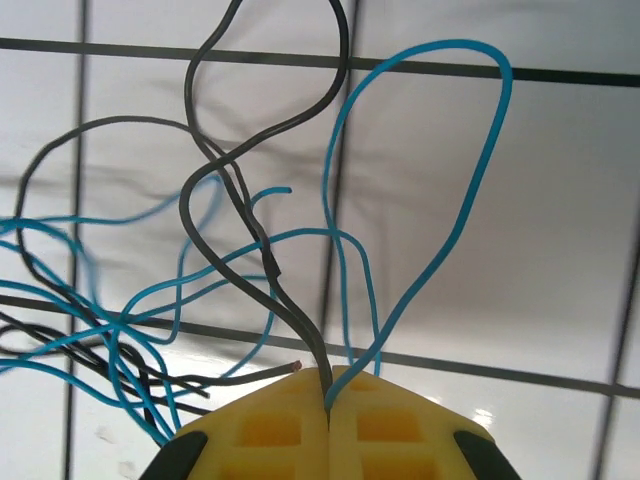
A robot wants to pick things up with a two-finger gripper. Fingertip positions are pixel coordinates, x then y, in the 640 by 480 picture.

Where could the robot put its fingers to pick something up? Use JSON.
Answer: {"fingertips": [[261, 237], [263, 346]]}

